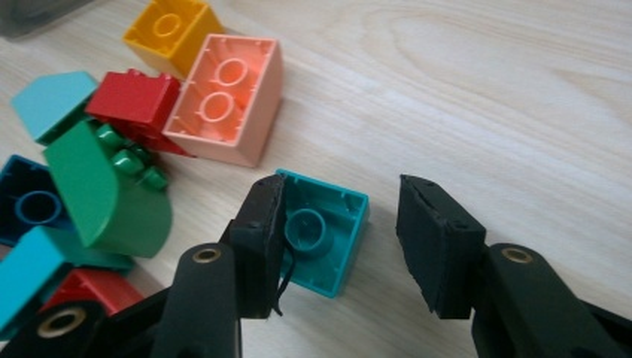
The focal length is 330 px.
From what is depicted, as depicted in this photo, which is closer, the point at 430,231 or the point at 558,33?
the point at 430,231

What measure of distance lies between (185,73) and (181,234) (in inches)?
2.86

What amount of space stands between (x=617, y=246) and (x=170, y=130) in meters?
0.157

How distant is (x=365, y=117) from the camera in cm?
13.4

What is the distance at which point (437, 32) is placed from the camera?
142 millimetres

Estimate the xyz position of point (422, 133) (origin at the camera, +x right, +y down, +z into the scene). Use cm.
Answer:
(4.2, -1.8, 12.7)

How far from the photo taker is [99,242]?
4.10 inches

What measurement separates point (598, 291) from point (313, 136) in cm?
10.8

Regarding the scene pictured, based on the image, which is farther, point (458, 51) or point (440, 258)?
point (458, 51)

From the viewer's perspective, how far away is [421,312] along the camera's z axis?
0.347 feet

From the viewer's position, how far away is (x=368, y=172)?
126 millimetres

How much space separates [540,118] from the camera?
0.394ft

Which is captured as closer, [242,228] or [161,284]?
[242,228]

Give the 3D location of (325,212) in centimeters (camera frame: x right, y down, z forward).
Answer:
(0.3, 1.1, 10.1)

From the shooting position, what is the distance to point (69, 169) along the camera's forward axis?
0.114m

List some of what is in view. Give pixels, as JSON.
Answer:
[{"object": "teal brick", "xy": [321, 237]}]

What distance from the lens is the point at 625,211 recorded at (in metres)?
0.104
